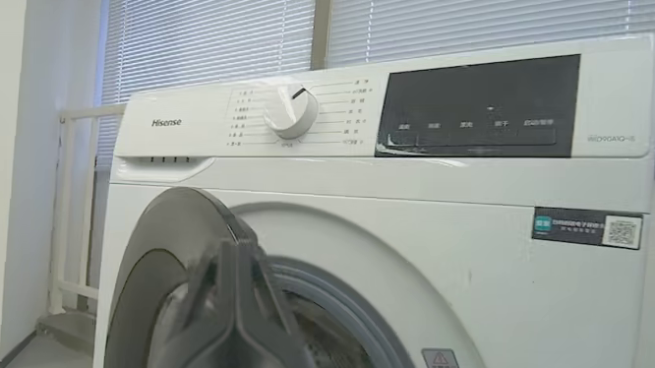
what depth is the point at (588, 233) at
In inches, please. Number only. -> 14.8
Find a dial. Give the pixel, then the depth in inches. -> (290, 110), 19.3 in
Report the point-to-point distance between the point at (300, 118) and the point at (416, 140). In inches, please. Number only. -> 4.5
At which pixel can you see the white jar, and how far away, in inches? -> Not visible
